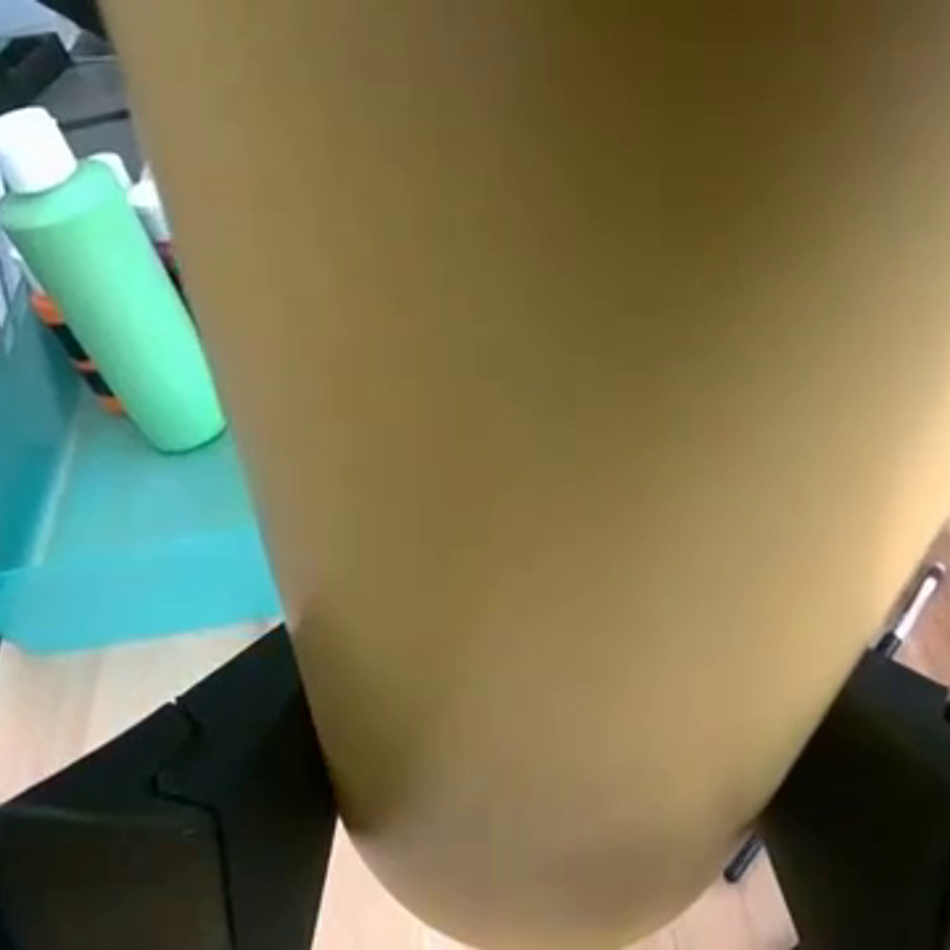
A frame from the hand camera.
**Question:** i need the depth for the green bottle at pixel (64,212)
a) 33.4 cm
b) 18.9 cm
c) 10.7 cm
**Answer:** a

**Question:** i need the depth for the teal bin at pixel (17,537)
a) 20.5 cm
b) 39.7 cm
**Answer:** b

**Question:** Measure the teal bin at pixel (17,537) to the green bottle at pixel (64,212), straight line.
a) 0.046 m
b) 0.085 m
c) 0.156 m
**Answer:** c

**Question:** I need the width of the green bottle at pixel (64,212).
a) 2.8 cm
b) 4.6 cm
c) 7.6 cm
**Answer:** b

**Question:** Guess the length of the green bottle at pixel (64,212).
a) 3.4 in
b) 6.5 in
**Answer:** b

